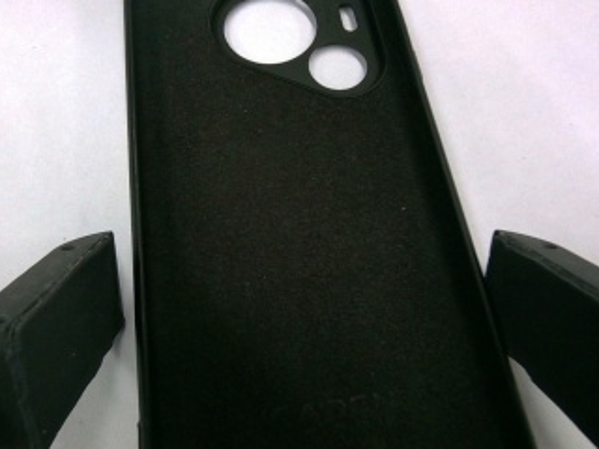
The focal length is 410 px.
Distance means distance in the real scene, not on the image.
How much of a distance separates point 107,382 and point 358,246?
60mm

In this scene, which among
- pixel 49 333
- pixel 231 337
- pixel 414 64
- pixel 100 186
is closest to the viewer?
pixel 49 333

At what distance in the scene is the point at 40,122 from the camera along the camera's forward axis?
0.361 ft

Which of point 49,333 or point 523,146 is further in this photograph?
point 523,146

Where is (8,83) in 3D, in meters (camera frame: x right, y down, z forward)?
(-0.087, -0.042, 0.114)

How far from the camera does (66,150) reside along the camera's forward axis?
0.11m

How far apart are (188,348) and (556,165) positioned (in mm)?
108

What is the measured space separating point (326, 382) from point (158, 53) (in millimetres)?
104

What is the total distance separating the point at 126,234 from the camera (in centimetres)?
8.8

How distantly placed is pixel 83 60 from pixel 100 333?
0.09m

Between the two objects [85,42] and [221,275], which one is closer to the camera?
[221,275]

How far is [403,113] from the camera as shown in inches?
4.10

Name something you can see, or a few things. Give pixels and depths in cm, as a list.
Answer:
- black phone case (300, 262): 9.0 cm

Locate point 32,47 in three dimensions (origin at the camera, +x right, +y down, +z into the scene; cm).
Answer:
(-8.3, -5.5, 11.9)

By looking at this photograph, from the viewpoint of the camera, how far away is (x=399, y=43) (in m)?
0.13

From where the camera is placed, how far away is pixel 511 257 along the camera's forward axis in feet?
0.27

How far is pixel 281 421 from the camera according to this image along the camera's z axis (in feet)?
0.26

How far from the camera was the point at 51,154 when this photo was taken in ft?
0.35
